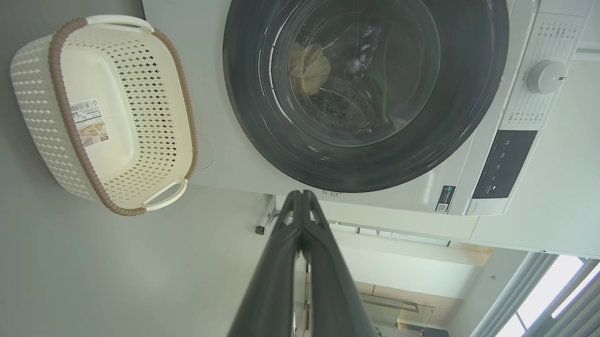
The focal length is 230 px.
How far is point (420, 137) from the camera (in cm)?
42.5
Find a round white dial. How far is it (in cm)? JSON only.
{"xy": [546, 76], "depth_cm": 35.3}
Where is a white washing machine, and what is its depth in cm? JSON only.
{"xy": [373, 102], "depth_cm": 45.9}
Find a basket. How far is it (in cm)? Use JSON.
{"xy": [96, 74], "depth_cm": 39.0}
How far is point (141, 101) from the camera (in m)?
0.45
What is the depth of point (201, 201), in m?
0.76
